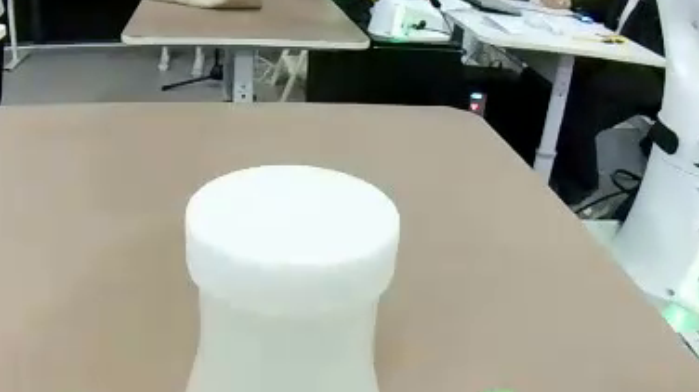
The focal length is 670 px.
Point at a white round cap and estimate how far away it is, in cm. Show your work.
Pixel: (283, 240)
Endpoints: (186, 240), (396, 240)
Size in pixels = 396 - 186 = 210 px
True size ≈ 4.6 cm
Distance = focal length · true size / size in pixels = 670 · 4.6 / 210 = 14.7 cm
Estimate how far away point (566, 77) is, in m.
1.737
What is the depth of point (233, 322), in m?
0.147
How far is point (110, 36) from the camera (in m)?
4.520
